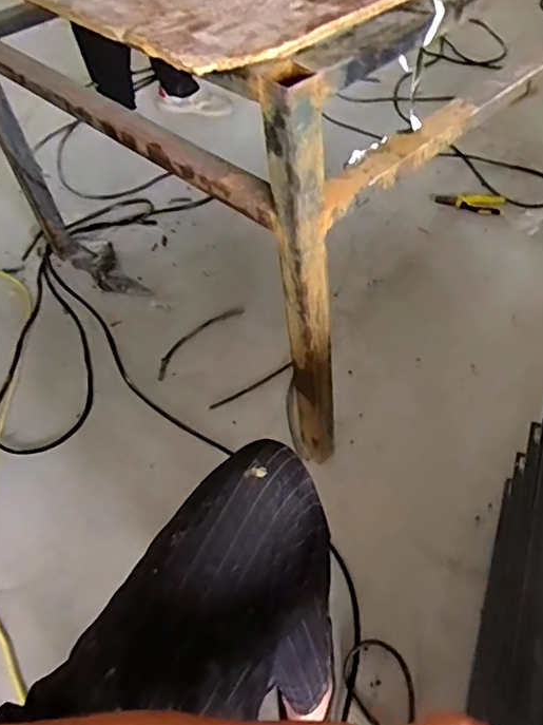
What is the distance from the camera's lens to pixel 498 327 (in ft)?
4.335

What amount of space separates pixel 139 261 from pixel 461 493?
95.9 centimetres

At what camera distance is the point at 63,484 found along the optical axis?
1162 mm

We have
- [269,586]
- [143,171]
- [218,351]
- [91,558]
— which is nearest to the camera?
[269,586]

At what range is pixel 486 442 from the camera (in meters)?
1.132

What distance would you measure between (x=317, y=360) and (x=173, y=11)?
0.489 m

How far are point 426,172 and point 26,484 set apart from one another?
1284 mm

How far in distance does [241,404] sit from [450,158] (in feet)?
3.351

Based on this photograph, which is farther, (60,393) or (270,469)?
(60,393)

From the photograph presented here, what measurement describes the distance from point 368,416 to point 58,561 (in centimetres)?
63.4

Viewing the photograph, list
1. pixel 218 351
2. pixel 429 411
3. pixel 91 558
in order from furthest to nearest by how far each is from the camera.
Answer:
pixel 218 351 > pixel 429 411 > pixel 91 558

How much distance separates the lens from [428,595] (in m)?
0.940

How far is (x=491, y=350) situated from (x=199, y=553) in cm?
94.5

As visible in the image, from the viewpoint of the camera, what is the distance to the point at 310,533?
0.592m

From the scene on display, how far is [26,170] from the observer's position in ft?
4.375

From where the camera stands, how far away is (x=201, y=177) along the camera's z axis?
816 mm

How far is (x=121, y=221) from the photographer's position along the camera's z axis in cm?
162.8

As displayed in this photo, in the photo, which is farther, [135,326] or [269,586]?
[135,326]

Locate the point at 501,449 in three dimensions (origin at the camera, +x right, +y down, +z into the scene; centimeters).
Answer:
(44.5, 16.8, 111.0)

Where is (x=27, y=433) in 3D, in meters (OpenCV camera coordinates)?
(-0.482, 0.143, 1.230)

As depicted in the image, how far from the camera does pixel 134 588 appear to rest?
0.526 metres

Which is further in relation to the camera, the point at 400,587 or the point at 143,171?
the point at 143,171

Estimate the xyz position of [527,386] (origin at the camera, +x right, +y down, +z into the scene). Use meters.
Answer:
(0.527, 0.050, 1.177)
